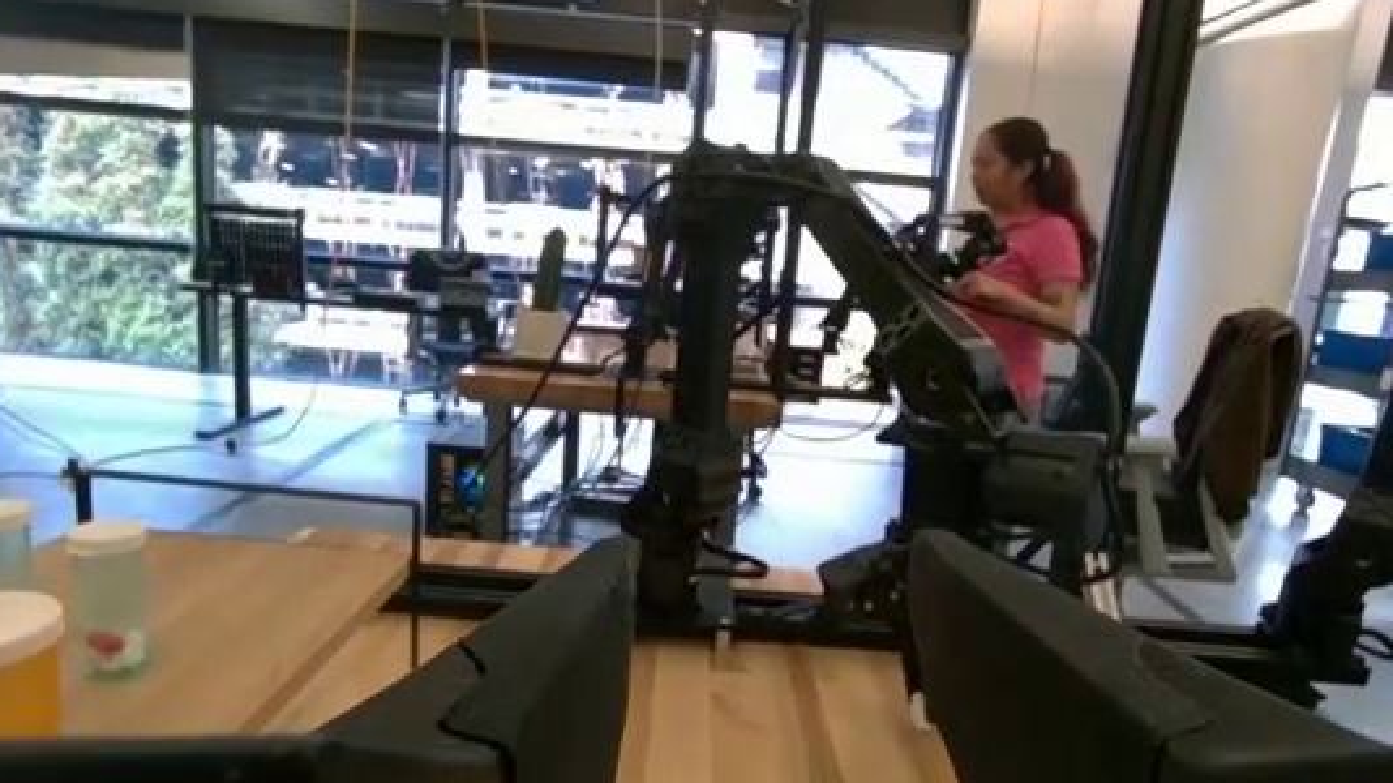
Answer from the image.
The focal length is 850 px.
**Next: overall length of the bottle near (105, 544). (in cm)**
About 6.4 cm

